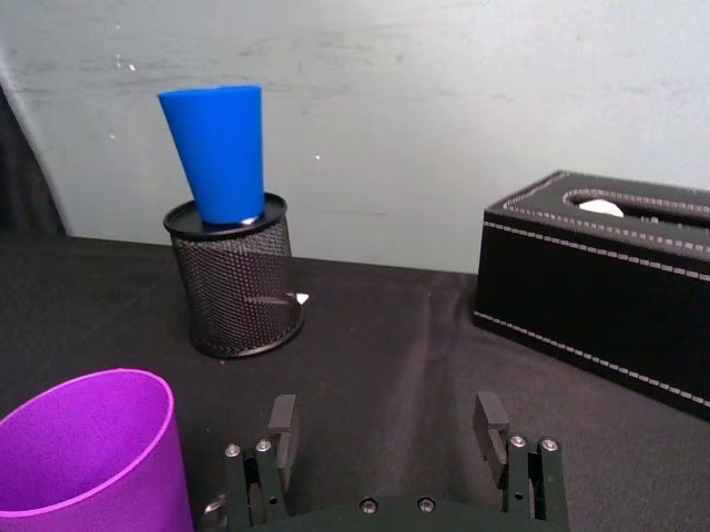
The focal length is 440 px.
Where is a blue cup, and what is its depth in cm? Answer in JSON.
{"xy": [213, 121], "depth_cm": 25.2}
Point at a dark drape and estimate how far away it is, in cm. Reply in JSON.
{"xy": [28, 210], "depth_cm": 86.3}
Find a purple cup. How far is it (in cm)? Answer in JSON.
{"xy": [92, 460], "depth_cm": 17.9}
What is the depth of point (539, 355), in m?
0.301
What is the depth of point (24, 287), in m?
0.426
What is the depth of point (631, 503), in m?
0.202
